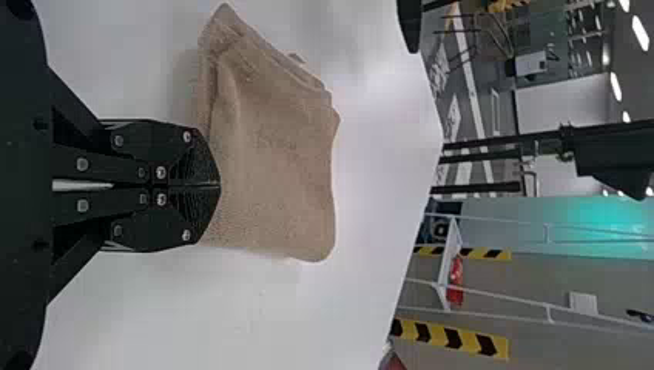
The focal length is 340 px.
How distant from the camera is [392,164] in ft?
2.08

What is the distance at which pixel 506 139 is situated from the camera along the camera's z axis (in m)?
2.06

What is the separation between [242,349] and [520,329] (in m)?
2.06

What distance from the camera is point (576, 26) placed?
6853 millimetres

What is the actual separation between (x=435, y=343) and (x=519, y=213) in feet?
3.73

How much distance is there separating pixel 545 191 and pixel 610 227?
6.50 metres

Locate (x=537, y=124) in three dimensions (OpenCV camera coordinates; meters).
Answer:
(4.860, -1.410, 7.866)

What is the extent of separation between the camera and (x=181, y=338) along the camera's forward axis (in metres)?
0.27

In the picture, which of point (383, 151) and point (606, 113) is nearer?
point (383, 151)

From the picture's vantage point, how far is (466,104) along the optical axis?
16.591 feet

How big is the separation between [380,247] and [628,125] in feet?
6.29

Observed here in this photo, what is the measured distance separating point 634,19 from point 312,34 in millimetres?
7900

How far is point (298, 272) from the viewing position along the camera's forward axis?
0.40 metres

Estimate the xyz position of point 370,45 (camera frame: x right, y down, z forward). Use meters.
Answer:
(0.067, -0.240, 0.579)

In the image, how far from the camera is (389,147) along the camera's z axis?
629 millimetres

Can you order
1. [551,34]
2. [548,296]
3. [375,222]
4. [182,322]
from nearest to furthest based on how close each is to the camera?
[182,322] < [375,222] < [548,296] < [551,34]

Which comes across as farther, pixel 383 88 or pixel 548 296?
pixel 548 296

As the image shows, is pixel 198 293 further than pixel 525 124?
No

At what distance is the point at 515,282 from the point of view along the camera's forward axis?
210.6 cm

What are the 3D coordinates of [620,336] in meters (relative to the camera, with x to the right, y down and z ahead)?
(1.455, 0.773, 1.677)

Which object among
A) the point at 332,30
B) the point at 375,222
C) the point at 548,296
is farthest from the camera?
the point at 548,296

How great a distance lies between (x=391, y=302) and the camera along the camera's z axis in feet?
1.96

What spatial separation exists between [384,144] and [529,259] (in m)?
2.06
